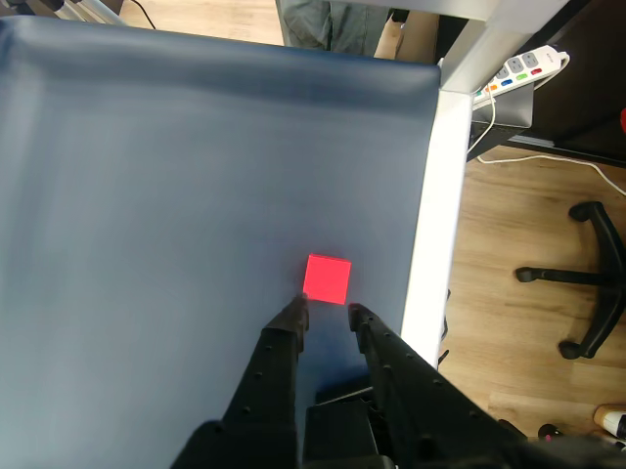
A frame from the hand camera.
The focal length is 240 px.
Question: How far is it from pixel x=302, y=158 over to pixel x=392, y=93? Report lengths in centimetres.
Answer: 9.2 centimetres

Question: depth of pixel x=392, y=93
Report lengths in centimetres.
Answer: 19.9 centimetres

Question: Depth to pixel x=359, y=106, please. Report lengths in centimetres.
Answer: 20.1 centimetres

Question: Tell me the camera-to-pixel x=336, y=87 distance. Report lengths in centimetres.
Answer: 19.9 centimetres

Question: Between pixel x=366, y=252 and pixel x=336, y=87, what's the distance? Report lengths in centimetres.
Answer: 13.9 centimetres

